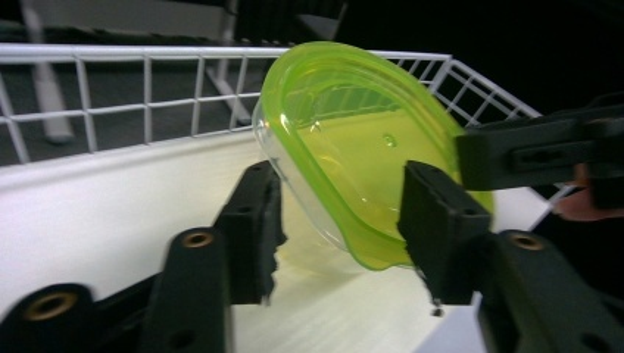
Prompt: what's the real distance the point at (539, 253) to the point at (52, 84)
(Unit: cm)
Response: 174.6 cm

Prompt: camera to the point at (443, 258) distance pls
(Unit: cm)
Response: 7.8 cm

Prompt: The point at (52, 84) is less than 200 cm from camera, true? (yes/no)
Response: Yes

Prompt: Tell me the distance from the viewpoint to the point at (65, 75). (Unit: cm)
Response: 141.3 cm

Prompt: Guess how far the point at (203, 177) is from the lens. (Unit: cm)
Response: 17.1 cm

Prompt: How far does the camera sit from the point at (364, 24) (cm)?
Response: 124.6 cm

